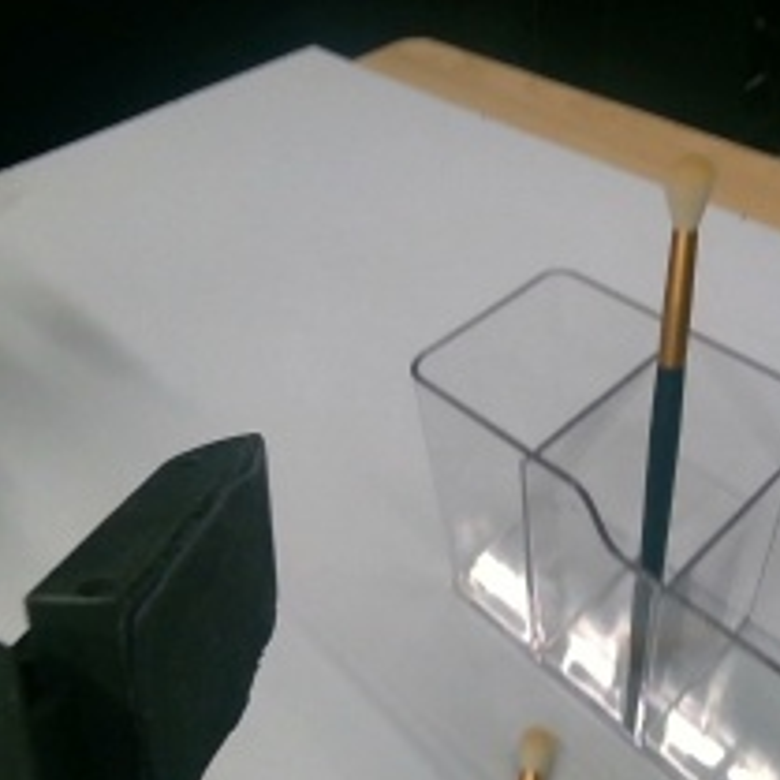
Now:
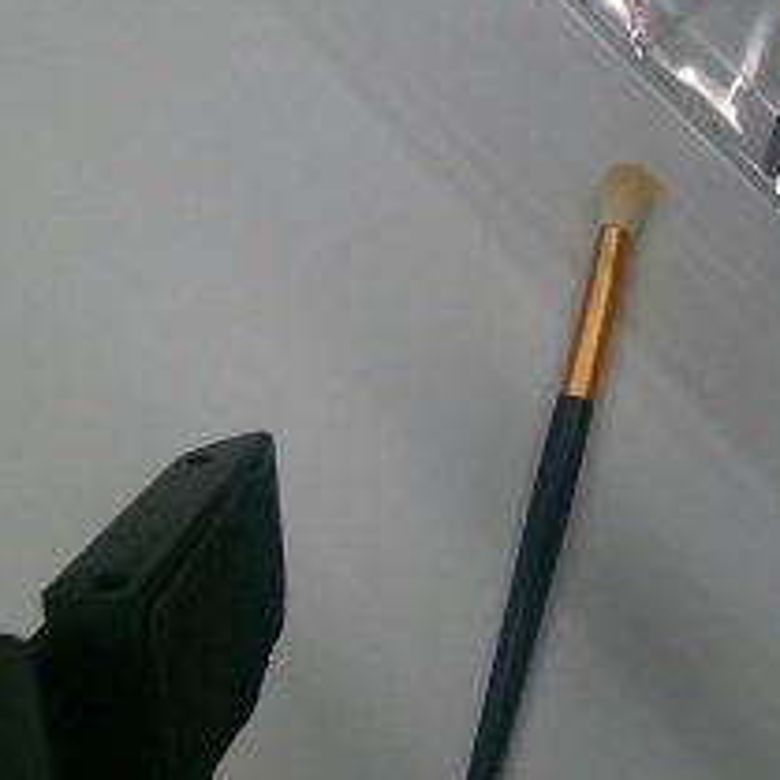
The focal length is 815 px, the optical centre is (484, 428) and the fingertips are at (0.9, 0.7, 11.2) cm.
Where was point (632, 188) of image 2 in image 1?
[540, 742]
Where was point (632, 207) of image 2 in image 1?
[541, 755]
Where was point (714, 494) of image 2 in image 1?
out of view
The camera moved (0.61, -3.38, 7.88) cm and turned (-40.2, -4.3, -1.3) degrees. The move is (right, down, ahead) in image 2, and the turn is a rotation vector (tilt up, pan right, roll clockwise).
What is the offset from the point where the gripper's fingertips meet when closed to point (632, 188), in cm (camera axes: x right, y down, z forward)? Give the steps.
In image 1: (540, 742)
Lens distortion: too large to triangulate
Depth by eye ≈ 16.0 cm
Right of the camera = (x - centre x) × depth / focal length = (632 - 484) × 16.0 / 815 = 2.9 cm
Down from the camera = (y - centre y) × depth / focal length = (188 - 428) × 16.0 / 815 = -4.7 cm
Offset = (right, down, depth) - fingertips = (2.9, -4.7, 16.0) - (0.9, 0.7, 11.2) = (2.0, -5.4, 4.8) cm
Is that point where the fingertips would close? no
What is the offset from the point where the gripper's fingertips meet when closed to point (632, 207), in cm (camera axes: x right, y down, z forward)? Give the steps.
In image 1: (541, 755)
Lens distortion: too large to triangulate
Depth by eye ≈ 15.9 cm
Right of the camera = (x - centre x) × depth / focal length = (632 - 484) × 15.9 / 815 = 2.9 cm
Down from the camera = (y - centre y) × depth / focal length = (207 - 428) × 15.9 / 815 = -4.3 cm
Offset = (right, down, depth) - fingertips = (2.9, -4.3, 15.9) - (0.9, 0.7, 11.2) = (2.0, -5.0, 4.7) cm
Is that point where the fingertips would close? no
